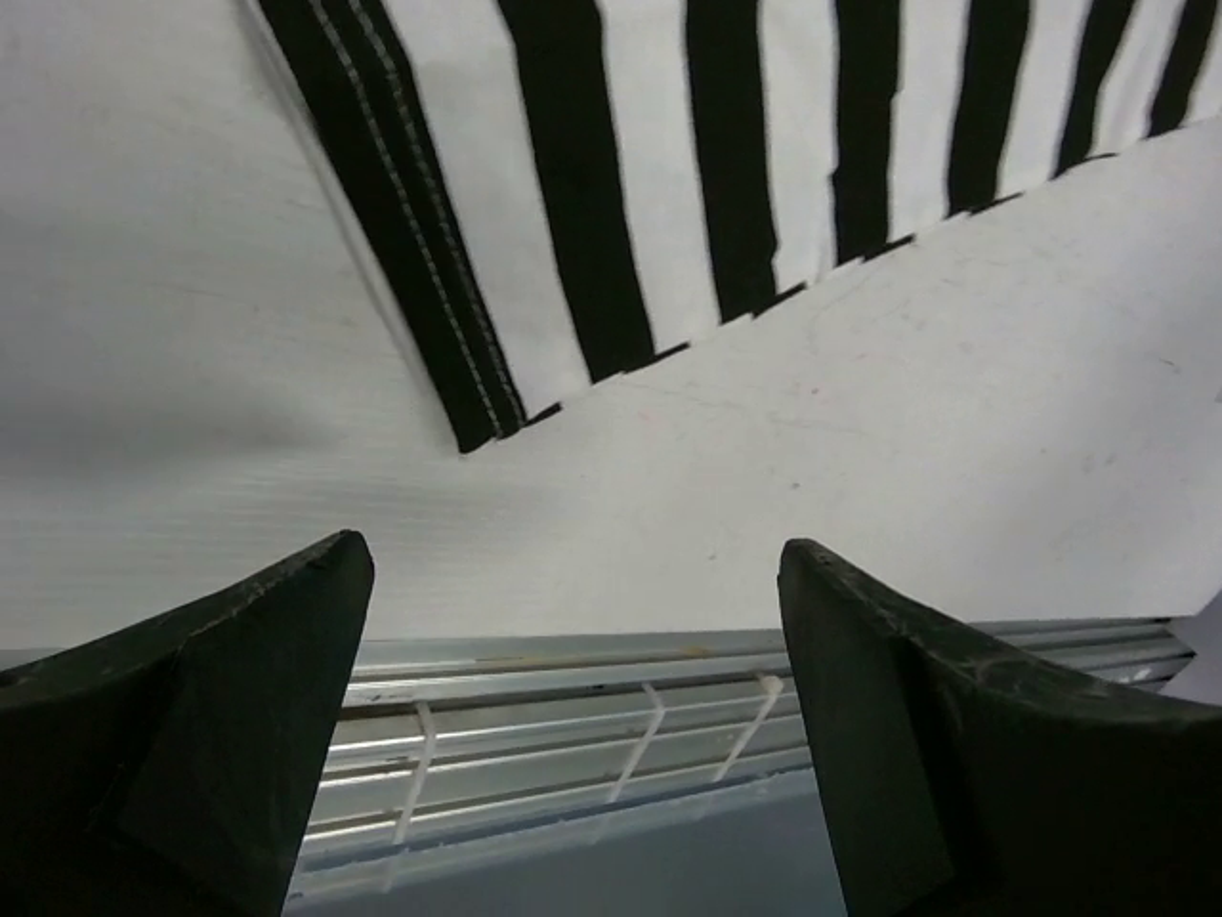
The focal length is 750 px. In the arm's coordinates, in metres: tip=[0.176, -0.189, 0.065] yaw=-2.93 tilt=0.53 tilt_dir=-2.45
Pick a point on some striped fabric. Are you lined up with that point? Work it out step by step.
Striped fabric: at (587, 182)
Spot straight below the gripper: (481, 424)
Offset right in the picture ≈ 0.029 m
Offset up in the picture ≈ 0.054 m
Picture right, in the arm's axes = (cos(yaw), sin(yaw)) = (cos(-2.93), sin(-2.93)) = (-0.978, -0.210)
Picture up, in the arm's axes = (-sin(yaw), cos(yaw)) = (0.210, -0.978)
Move = offset right · picture right + offset up · picture up = 0.029 · (-0.978, -0.210) + 0.054 · (0.210, -0.978) = (-0.017, -0.059) m
Goal = tip + move = (0.176, -0.189) + (-0.017, -0.059) = (0.159, -0.248) m
Length of the move = √((-0.017)² + (-0.059)²) = 0.061 m
Lined up (within 0.02 m)? 0.061 ≥ 0.02, so no
